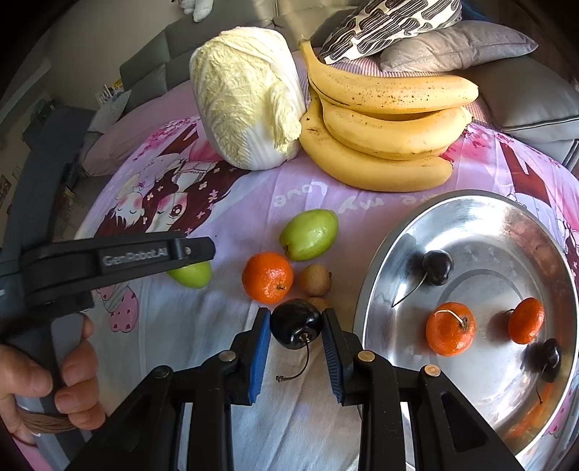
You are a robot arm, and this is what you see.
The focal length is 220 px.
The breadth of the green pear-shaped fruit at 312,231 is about 4.9 centimeters.
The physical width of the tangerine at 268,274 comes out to 3.7 centimeters.
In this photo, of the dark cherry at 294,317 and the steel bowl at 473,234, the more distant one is the steel bowl.
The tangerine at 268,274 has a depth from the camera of 15.7 centimeters.
